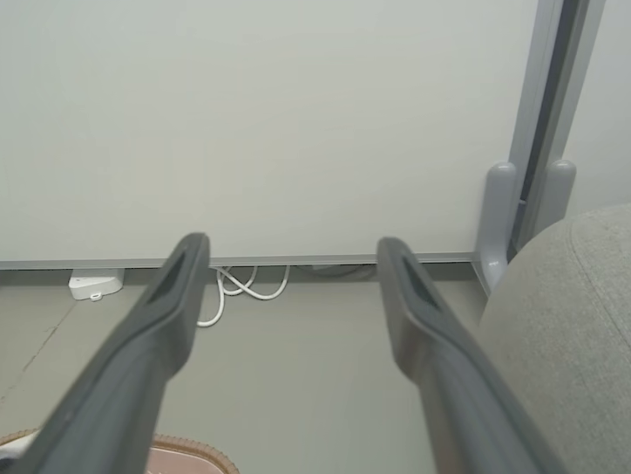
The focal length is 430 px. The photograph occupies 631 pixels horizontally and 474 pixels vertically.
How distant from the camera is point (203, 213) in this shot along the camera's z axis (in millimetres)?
685

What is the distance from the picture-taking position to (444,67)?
538mm

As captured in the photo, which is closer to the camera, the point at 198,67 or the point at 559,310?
the point at 559,310

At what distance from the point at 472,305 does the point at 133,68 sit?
24.96 inches

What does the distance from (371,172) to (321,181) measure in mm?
76

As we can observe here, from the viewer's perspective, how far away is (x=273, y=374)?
0.634 m

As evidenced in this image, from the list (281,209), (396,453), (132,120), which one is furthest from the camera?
(281,209)

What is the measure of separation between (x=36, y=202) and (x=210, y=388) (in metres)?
0.427

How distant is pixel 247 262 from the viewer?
74.3cm

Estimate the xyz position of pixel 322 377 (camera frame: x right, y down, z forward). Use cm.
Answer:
(0.8, 20.6, 62.8)

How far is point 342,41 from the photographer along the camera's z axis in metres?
0.523

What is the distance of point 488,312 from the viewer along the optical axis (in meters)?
0.422

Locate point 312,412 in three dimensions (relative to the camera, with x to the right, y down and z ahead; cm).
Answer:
(-0.5, 23.9, 58.4)

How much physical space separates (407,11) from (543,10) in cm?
15.8

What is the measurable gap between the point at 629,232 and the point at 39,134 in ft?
2.378

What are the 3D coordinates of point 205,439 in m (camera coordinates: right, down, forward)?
(-0.146, 0.267, 0.557)

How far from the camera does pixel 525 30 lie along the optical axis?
509 mm

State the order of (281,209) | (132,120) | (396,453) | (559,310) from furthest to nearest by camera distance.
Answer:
(281,209) → (132,120) → (396,453) → (559,310)

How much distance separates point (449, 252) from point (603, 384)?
1.579 feet

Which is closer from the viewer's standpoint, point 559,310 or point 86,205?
point 559,310

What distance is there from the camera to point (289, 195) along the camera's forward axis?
66.0cm

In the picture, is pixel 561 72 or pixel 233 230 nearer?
pixel 561 72

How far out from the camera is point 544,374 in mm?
285
